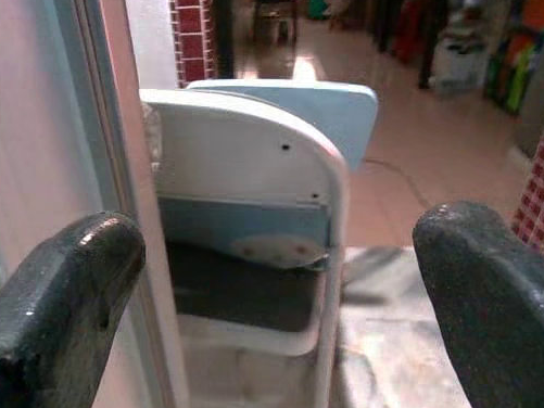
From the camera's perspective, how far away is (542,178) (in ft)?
4.07

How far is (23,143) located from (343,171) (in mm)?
321

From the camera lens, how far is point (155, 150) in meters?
0.38

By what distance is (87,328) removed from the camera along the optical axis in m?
0.07

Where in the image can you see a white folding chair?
(255, 265)

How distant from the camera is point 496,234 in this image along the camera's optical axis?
0.264 feet

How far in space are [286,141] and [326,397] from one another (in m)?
0.44

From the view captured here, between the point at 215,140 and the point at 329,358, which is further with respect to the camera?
the point at 329,358

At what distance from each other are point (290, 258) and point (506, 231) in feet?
2.01

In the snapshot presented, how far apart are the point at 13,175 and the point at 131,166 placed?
82mm

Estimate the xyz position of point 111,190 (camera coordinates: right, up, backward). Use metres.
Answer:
(-0.126, 0.010, -0.330)

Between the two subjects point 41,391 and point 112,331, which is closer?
point 41,391

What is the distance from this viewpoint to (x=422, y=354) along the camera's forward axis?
1073 millimetres

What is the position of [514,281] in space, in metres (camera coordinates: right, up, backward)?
(0.038, -0.012, -0.070)

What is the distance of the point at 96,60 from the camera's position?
27.7 cm

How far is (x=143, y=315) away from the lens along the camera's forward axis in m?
0.40

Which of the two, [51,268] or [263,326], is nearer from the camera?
[51,268]

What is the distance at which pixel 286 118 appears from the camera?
0.43 m
